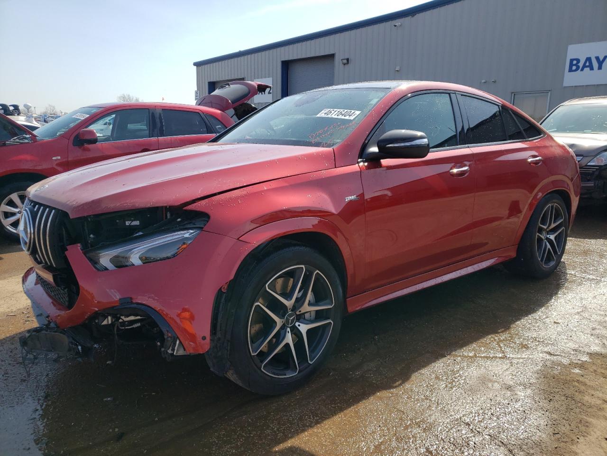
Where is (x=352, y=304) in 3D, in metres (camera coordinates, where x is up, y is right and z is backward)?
(-0.47, 0.30, -2.82)

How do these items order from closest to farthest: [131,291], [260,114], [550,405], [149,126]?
[131,291]
[550,405]
[260,114]
[149,126]

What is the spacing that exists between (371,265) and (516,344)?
47.2 inches

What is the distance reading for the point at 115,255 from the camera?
207cm

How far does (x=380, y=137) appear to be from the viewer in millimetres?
2859

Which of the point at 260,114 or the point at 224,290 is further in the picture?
the point at 260,114

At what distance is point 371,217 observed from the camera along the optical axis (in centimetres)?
274

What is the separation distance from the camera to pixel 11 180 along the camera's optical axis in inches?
222

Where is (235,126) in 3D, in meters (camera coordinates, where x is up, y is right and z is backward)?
(0.84, -0.56, -3.84)

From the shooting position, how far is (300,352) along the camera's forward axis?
8.47 feet

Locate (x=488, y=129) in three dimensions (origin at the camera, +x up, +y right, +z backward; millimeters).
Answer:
(788, 1491, -3725)

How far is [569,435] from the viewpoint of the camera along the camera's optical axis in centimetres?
221

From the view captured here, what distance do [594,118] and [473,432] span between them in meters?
7.23

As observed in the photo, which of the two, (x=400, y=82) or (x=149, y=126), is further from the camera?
(x=149, y=126)

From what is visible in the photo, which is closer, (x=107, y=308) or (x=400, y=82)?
(x=107, y=308)

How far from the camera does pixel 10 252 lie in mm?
5352

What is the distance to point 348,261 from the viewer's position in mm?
2686

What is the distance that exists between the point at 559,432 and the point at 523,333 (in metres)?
1.11

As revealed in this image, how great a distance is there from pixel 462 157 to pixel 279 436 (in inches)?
89.2

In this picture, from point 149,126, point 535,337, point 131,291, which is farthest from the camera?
point 149,126

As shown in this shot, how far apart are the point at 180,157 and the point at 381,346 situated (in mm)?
1761

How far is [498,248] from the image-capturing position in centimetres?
382

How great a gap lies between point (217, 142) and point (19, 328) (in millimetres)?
1937
